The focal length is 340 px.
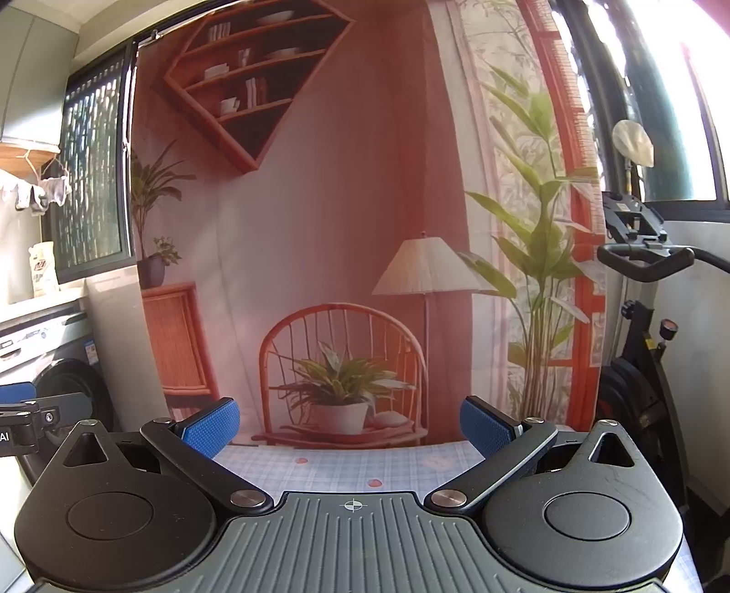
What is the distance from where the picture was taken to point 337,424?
2.751ft

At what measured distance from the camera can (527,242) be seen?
69.5cm

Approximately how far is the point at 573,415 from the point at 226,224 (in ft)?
3.373

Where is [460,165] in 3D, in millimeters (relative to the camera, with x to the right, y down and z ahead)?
(242, -337, 671)

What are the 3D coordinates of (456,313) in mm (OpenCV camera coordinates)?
(240, -12, 751)

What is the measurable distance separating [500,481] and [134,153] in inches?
41.36

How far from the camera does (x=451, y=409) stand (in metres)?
0.817

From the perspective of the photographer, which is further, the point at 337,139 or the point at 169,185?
the point at 169,185

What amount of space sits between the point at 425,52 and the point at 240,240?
0.640 meters

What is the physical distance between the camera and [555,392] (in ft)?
2.490

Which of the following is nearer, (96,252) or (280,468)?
(280,468)

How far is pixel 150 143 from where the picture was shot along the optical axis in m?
0.723

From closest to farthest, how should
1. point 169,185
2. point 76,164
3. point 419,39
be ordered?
point 419,39, point 169,185, point 76,164

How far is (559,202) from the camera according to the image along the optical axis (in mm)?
662

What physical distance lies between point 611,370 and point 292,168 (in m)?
1.047

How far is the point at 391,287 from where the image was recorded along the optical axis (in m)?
0.748

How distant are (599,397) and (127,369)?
1.869 meters

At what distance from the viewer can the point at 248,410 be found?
2.825 ft

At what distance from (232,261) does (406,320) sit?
0.431 meters

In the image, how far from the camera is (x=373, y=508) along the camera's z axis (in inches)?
2.17

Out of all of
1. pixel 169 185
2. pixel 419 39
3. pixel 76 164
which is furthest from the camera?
pixel 76 164

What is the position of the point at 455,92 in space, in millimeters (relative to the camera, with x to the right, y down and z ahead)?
(242, -518, 629)

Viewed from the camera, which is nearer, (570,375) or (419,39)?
(419,39)
